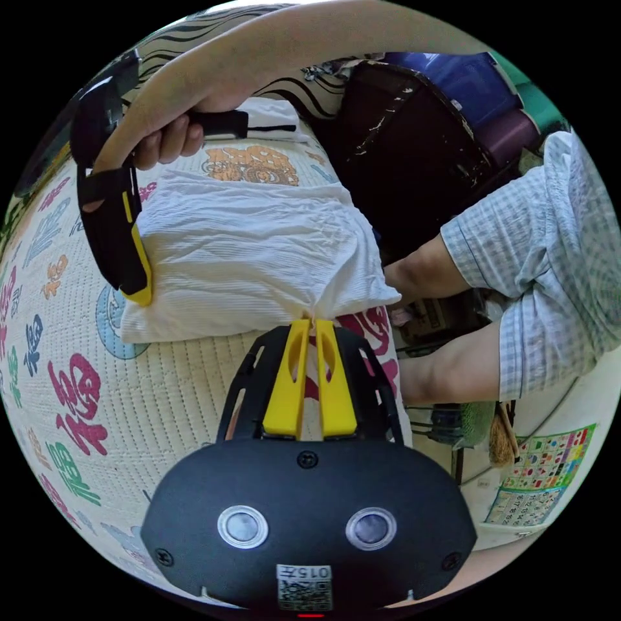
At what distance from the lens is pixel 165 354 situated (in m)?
0.12
